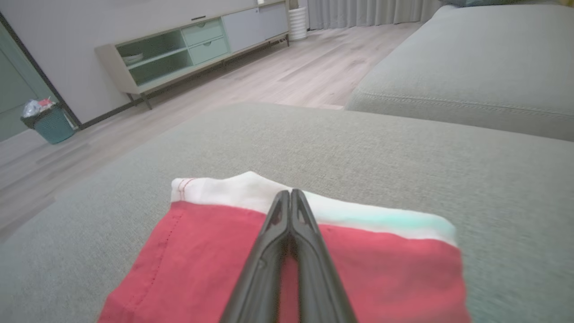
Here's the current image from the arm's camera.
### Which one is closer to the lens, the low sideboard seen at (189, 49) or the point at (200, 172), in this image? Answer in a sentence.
Of the point at (200, 172) and the low sideboard seen at (189, 49), the one nearer the lens is the point at (200, 172).

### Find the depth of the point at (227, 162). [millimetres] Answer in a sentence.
The estimated depth of the point at (227, 162) from the camera is 267 millimetres.

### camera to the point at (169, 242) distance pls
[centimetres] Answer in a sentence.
From where the picture was taken, the point at (169, 242) is about 11.8 centimetres away.

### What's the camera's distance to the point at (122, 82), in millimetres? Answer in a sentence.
The range from the camera to the point at (122, 82) is 1696 millimetres.

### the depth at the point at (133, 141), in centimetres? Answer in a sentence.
Looking through the camera, the point at (133, 141) is about 134.6 centimetres away.

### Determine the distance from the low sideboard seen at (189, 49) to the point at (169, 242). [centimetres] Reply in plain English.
Straight-line distance, the low sideboard seen at (189, 49) to the point at (169, 242): 223.4 centimetres.

